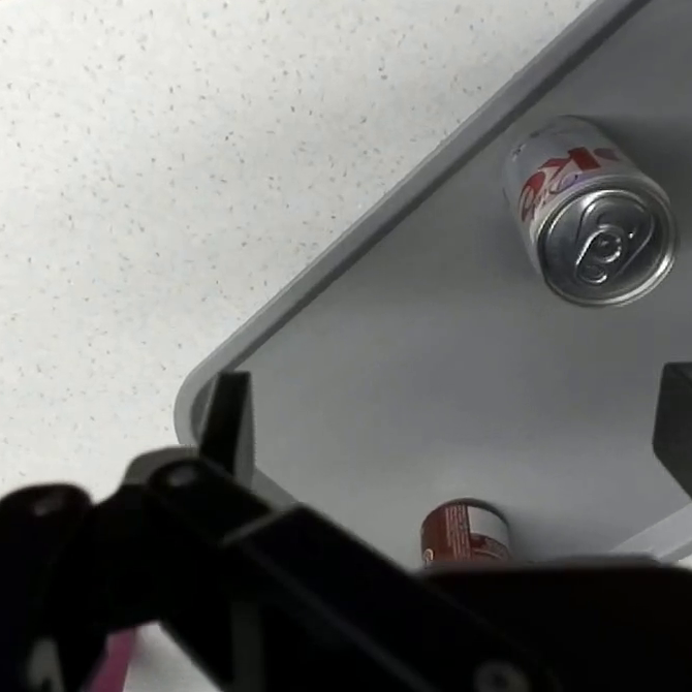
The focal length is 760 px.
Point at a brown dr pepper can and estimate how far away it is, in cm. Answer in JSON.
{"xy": [465, 528], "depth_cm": 47.8}
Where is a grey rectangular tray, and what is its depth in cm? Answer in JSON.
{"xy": [451, 388], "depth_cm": 45.4}
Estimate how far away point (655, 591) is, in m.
0.092
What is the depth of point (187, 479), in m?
0.115
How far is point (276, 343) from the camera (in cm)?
45.0
